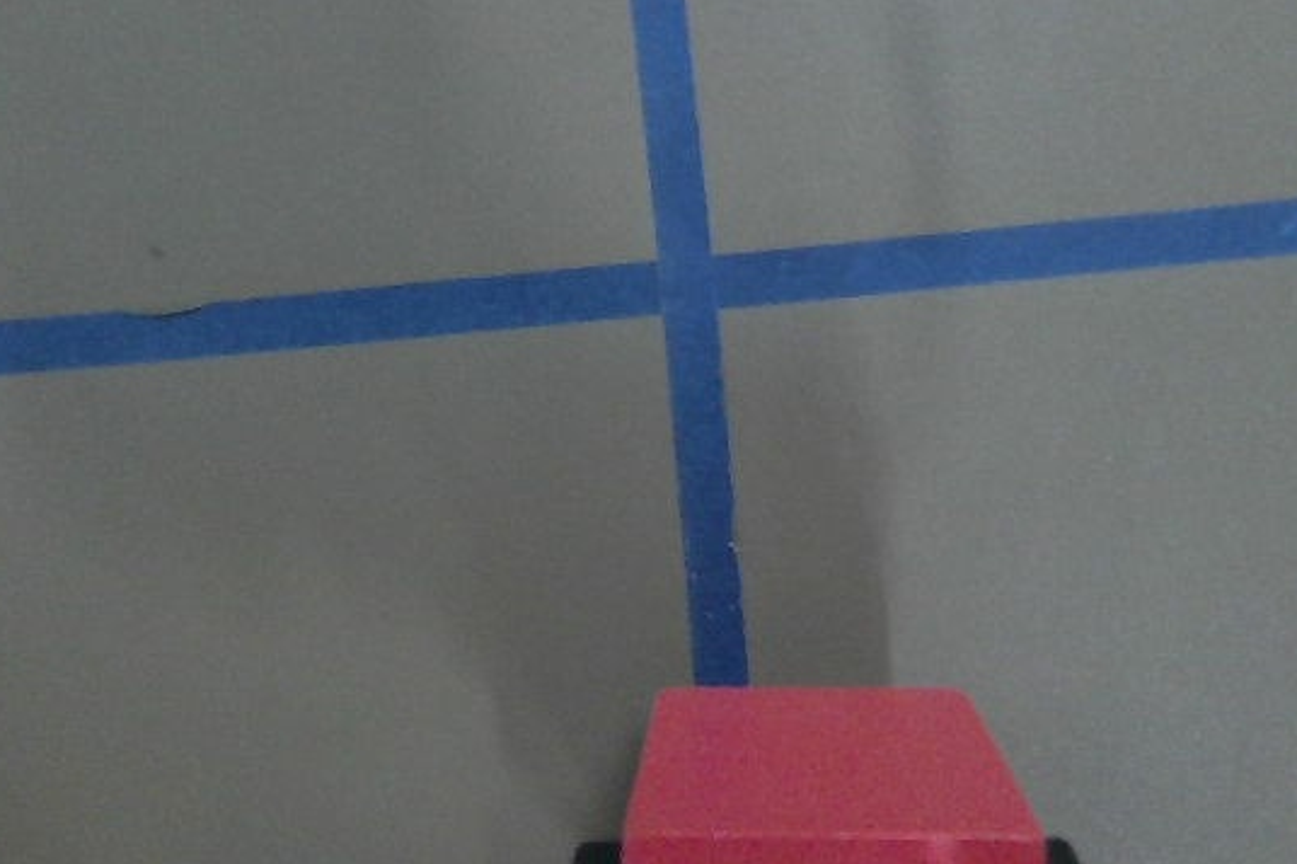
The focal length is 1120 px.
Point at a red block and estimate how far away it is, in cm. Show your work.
Location: (819, 773)
Edge pixels: (637, 776), (1012, 776)
Size in the image = 1012 − 637 = 375 px
Real size ≈ 5.0 cm
Depth = focal length × real size ÷ size in the image = 1120 × 5.0 ÷ 375 = 14.9 cm
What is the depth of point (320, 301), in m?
0.206
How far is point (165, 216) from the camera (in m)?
0.207
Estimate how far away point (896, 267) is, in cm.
20.4
